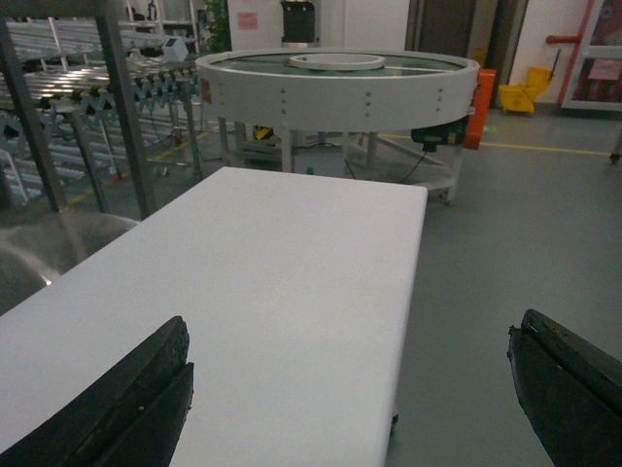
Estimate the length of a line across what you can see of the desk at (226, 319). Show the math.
True span ≈ 48.4 cm
Edges: (24, 302), (404, 334)
Span in the image = √((404 − 24)² + (334 − 302)²) = 381 px
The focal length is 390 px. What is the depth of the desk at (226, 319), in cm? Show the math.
Distance from the camera = focal length × true span ÷ span in the image = 390 × 48.4 ÷ 381 = 49.5 cm
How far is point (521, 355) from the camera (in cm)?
9.6
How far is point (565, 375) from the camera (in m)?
0.083
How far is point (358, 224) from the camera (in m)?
0.692
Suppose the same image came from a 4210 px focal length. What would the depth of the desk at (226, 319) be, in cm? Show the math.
Distance from the camera = focal length × true span ÷ span in the image = 4210 × 48.4 ÷ 381 = 534.8 cm
